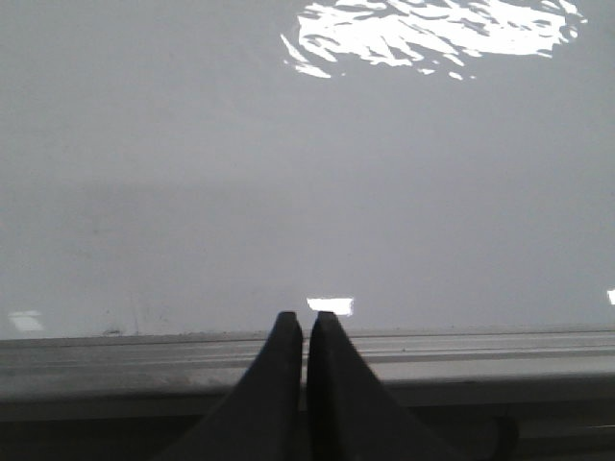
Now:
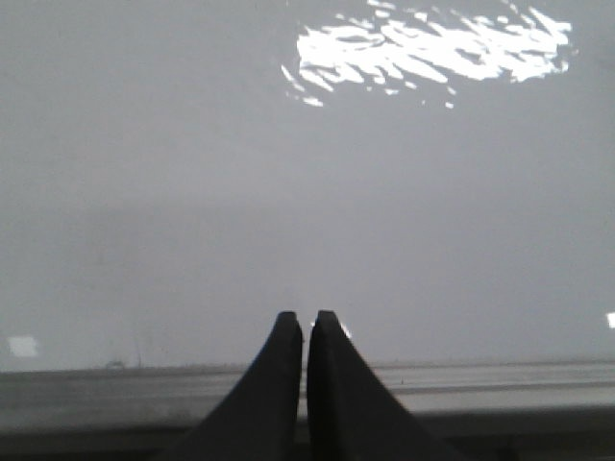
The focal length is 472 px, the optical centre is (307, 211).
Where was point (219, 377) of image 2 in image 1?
[218, 345]
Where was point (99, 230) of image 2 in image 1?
[97, 198]
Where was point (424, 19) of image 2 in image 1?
out of view
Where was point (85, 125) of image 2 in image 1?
[82, 91]
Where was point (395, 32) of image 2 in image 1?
[398, 1]
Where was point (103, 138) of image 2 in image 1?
[100, 105]
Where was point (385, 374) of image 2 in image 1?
[386, 342]
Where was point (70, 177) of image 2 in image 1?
[67, 143]
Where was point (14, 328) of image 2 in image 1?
[11, 295]
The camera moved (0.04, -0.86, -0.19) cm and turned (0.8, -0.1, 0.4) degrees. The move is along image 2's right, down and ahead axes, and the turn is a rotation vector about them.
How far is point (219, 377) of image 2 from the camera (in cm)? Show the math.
Same point in image 1: (218, 345)
Lens distortion: small
Without the rotation = (218, 345) rotated by (-0.8, 0.1, -0.4) degrees = (219, 353)
Disparity in y = 353 − 377 = -24 px
Pixels from centre = 353 − 211 = 142 px
Depth = (focal length × move down − pixels from centre × move ahead) ÷ disparity = (472 × (-0.86) − 142 × (-0.19)) ÷ (-24) = (-405.92 − (-26.98)) ÷ (-24) = -378.94 ÷ (-24) = 15.8 cm
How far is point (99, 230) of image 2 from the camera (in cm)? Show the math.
Same point in image 1: (97, 198)
Lens distortion: small
Without the rotation = (97, 198) rotated by (-0.8, 0.1, -0.4) degrees = (98, 206)
Disparity in y = 206 − 230 = -24 px
Pixels from centre = 206 − 211 = -5 px
Depth = (focal length × move down − pixels from centre × move ahead) ÷ disparity = (472 × (-0.86) − (-5) × (-0.19)) ÷ (-24) = (-405.92 − 0.95) ÷ (-24) = -406.87 ÷ (-24) = 17.0 cm
